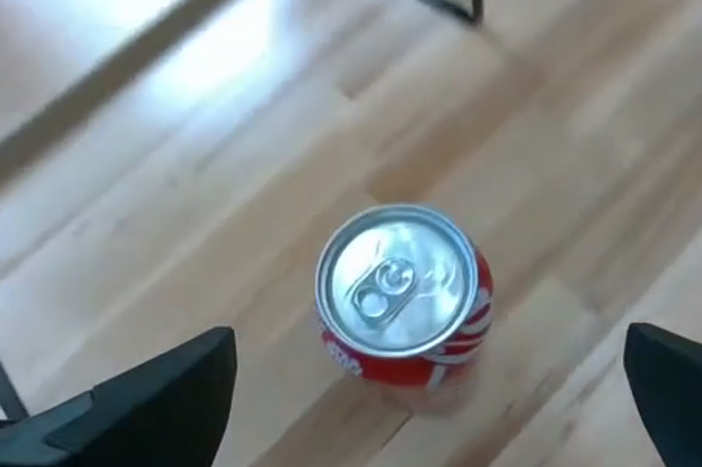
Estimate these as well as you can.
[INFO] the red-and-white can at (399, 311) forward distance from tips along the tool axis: 0.05 m
